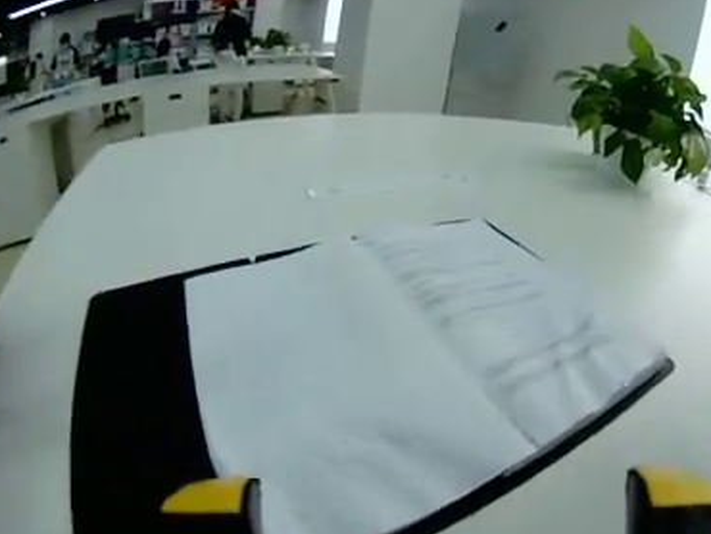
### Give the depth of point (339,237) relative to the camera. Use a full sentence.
From where the picture was taken, point (339,237) is about 18.0 inches away.

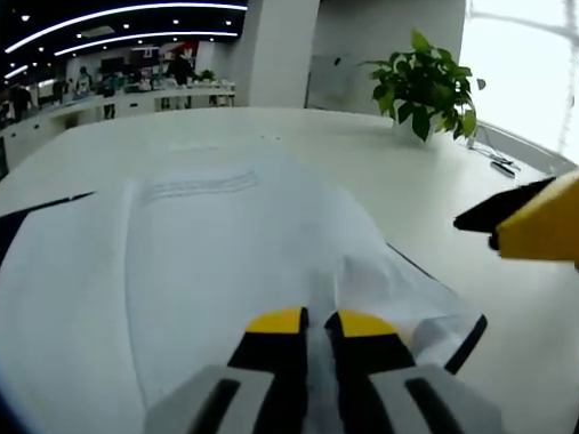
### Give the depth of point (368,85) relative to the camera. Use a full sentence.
From where the picture was taken, point (368,85) is about 97.9 inches away.

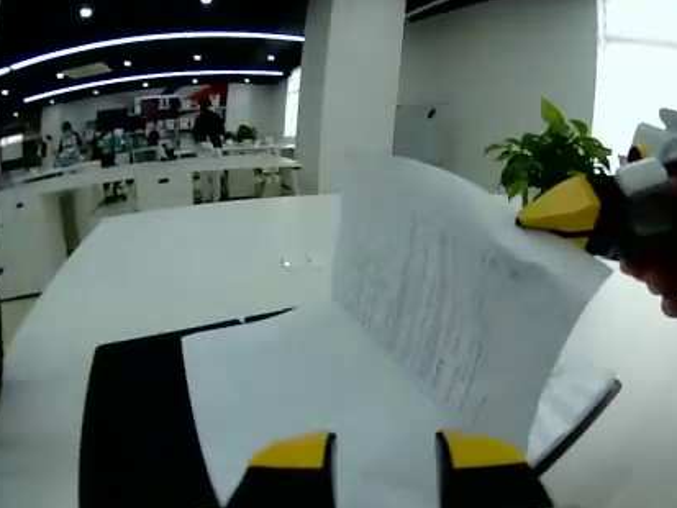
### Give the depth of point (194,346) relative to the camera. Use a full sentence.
From where the picture was taken, point (194,346) is about 13.2 inches away.

